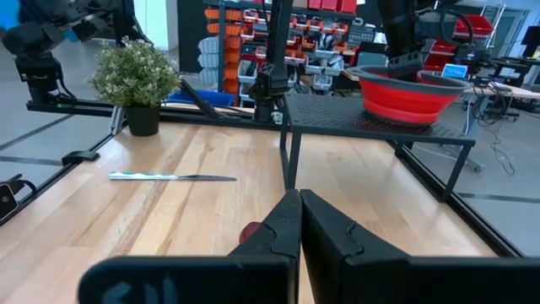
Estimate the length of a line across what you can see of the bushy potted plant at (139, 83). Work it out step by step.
True size ≈ 17.4 cm
Endpoints: (104, 45), (159, 106)
Apparent size = sqrt((159 - 104)^2 + (106 - 45)^2) = 82 px
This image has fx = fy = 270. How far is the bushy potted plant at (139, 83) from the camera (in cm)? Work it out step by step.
Depth = focal length * true size / apparent size = 270 * 17.4 / 82 = 57.3 cm
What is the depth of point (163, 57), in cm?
61.9
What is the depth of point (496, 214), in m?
1.99
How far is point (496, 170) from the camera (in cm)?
266.7
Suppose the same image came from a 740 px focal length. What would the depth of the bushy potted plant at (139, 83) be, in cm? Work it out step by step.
Depth = focal length * true size / apparent size = 740 * 17.4 / 82 = 157.0 cm
